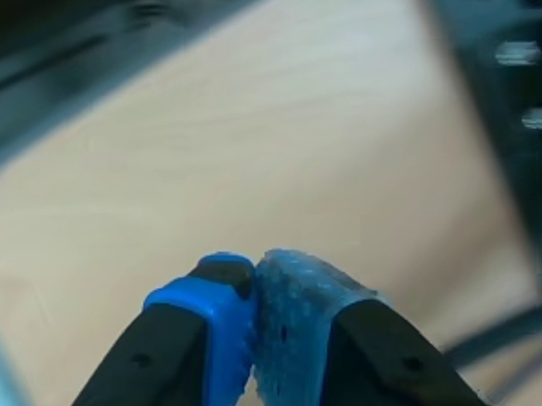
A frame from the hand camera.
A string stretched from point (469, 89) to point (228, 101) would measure 4.2 in.
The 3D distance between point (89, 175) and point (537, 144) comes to 7.6 in.
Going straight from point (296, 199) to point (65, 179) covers 4.0 in.
